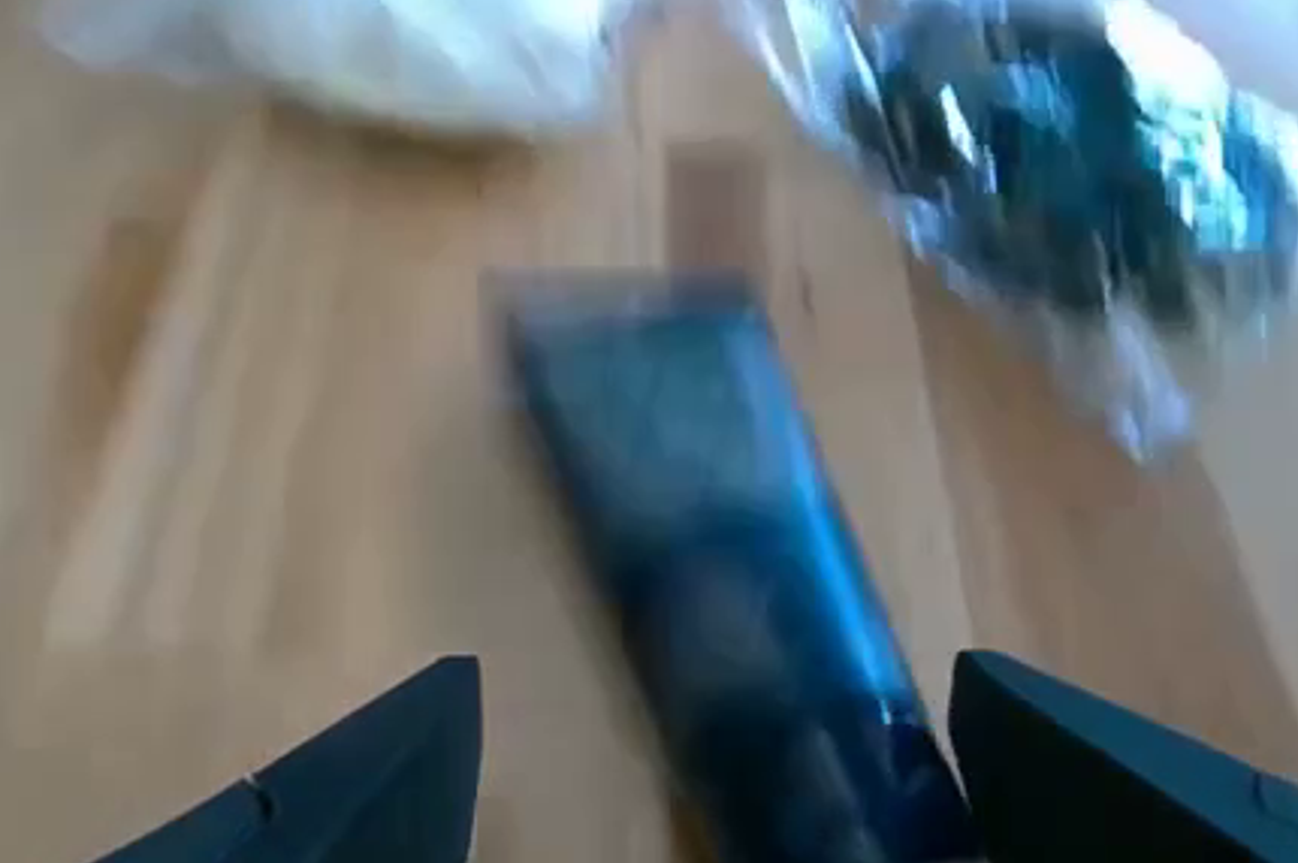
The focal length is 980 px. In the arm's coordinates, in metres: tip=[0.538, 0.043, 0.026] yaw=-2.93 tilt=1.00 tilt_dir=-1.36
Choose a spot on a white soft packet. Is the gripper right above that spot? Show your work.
White soft packet: pixel (336, 37)
Going straight down, the gripper lands at: (734, 688)
Gap right in the picture: about -0.066 m
Gap up in the picture: about 0.126 m
Picture right, in the arm's axes = (cos(yaw), sin(yaw)) = (cos(-2.93), sin(-2.93)) = (-0.978, -0.210)
Picture up, in the arm's axes = (-sin(yaw), cos(yaw)) = (0.210, -0.978)
Move = gap right * picture right + gap up * picture up = -0.066 * (-0.978, -0.210) + 0.126 * (0.210, -0.978) = (0.091, -0.109) m
New position = tip + move = (0.538, 0.043) + (0.091, -0.109) = (0.629, -0.066) m
Length of the move = sqrt(0.091^2 + (-0.109)^2) = 0.142 m
Lined up (within 0.02 m)? 0.142 >= 0.02, so no
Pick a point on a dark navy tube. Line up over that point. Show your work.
Dark navy tube: pixel (735, 592)
Going straight down, the gripper lands at: (734, 688)
Gap right in the picture: about 0.001 m
Gap up in the picture: about 0.013 m
Picture right, in the arm's axes = (cos(yaw), sin(yaw)) = (cos(-2.93), sin(-2.93)) = (-0.978, -0.210)
Picture up, in the arm's axes = (-sin(yaw), cos(yaw)) = (0.210, -0.978)
Move = gap right * picture right + gap up * picture up = 0.001 * (-0.978, -0.210) + 0.013 * (0.210, -0.978) = (0.002, -0.013) m
New position = tip + move = (0.538, 0.043) + (0.002, -0.013) = (0.540, 0.030) m
Length of the move = sqrt(0.002^2 + (-0.013)^2) = 0.013 m
Lined up before the move (within 0.02 m)? 0.013 < 0.02, so yes
